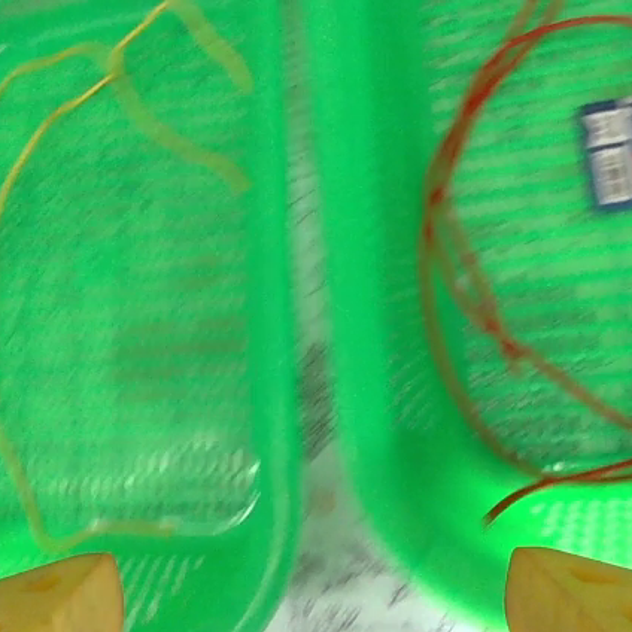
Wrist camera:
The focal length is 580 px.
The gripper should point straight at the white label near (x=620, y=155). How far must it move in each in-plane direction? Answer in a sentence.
It needs 14.5 cm right and 4.3 cm up.
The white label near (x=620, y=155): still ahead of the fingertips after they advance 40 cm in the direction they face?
No.
